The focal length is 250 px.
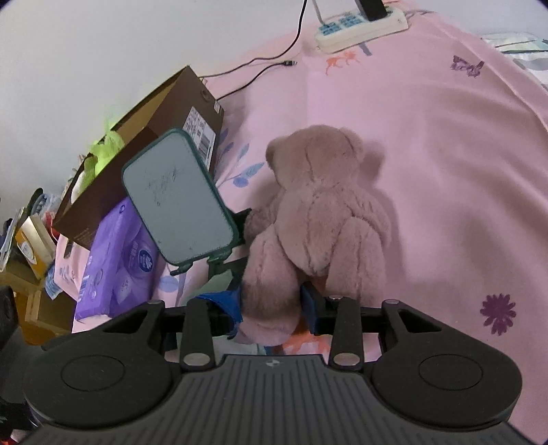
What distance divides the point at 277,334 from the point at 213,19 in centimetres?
67.2

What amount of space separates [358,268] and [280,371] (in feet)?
0.290

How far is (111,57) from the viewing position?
504mm

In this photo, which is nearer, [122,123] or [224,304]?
[224,304]

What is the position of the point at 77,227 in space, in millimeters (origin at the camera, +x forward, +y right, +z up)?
(334, -328, -8)

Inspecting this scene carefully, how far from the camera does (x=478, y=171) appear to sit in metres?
0.149

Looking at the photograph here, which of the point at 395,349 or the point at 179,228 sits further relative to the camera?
the point at 179,228

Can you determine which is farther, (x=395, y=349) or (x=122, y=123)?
(x=122, y=123)

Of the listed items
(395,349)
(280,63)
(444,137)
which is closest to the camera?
(395,349)

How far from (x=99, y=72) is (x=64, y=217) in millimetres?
537

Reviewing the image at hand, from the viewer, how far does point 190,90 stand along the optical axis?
0.334 m

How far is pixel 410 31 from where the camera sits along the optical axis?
29.2 centimetres

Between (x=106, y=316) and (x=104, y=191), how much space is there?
16.2cm

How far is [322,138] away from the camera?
0.169 metres

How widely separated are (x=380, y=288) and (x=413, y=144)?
5.54 inches

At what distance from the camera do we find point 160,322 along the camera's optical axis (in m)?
0.076

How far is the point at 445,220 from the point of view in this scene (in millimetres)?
150

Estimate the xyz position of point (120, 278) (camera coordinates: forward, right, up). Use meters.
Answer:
(0.230, -0.161, -0.058)

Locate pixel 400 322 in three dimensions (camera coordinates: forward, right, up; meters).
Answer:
(0.069, 0.040, -0.031)

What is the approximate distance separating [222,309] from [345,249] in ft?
0.248

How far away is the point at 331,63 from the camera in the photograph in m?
0.332

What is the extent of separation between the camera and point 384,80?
0.257m

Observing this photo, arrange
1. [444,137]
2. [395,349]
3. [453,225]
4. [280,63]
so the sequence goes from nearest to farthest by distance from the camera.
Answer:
[395,349], [453,225], [444,137], [280,63]
